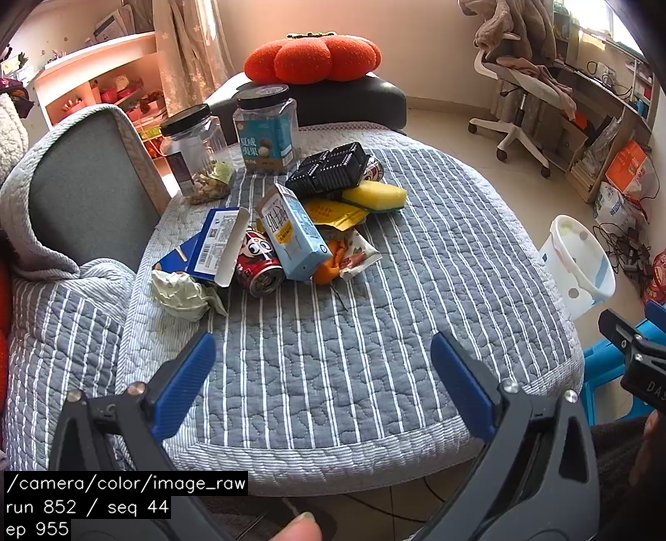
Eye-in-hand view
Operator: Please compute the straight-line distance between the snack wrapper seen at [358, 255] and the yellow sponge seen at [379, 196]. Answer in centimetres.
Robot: 8.5 centimetres
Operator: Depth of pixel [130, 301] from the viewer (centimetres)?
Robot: 26.9 centimetres
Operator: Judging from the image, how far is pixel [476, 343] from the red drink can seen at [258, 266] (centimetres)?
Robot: 26.4 centimetres
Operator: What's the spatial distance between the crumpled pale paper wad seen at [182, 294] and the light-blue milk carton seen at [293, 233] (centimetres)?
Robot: 13.9 centimetres
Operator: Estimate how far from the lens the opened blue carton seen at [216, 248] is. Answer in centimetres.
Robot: 27.4 centimetres
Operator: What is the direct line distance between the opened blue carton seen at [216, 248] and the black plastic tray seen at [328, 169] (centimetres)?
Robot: 17.8 centimetres
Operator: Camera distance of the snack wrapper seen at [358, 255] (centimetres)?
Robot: 30.1 centimetres
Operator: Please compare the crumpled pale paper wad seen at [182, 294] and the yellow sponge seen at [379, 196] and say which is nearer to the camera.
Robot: The crumpled pale paper wad
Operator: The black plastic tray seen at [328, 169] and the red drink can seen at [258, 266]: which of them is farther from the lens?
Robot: The black plastic tray
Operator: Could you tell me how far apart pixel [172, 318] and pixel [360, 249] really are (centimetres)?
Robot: 25.5 centimetres
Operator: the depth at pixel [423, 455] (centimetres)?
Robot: 18.6 centimetres
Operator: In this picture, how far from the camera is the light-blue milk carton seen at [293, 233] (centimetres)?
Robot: 28.3 centimetres
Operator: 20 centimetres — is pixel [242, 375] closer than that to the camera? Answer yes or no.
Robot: No
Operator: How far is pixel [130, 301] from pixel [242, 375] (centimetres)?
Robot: 18.5 centimetres
